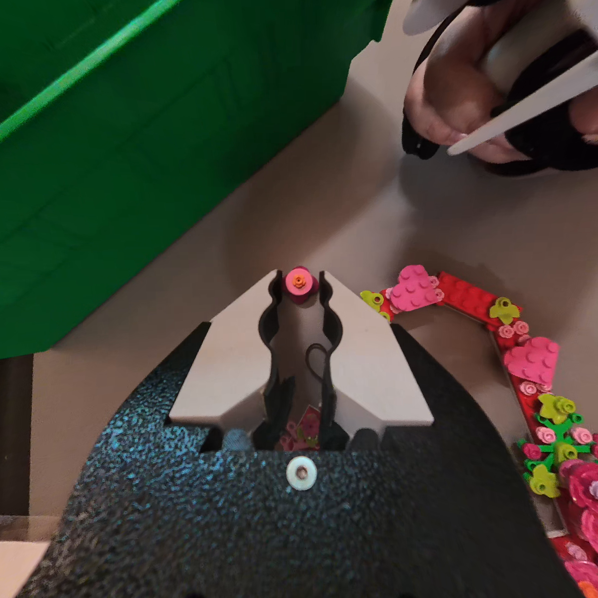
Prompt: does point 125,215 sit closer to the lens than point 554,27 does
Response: No.

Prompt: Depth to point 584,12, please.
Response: Approx. 0.03 meters.

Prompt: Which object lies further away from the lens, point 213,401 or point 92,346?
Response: Point 92,346.

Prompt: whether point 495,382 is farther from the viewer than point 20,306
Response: Yes.

